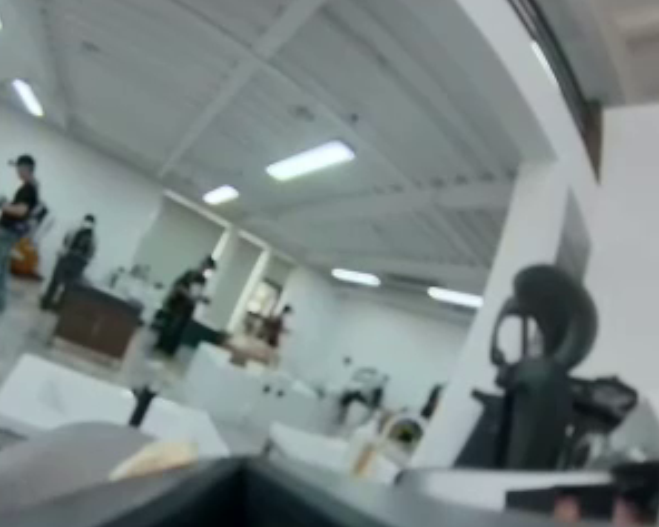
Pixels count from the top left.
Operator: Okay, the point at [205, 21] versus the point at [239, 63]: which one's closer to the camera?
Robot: the point at [205, 21]
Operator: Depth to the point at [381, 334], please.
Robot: 527 centimeters
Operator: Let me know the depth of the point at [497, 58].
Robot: 141 centimeters
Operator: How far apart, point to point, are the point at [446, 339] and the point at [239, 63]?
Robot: 424 centimeters
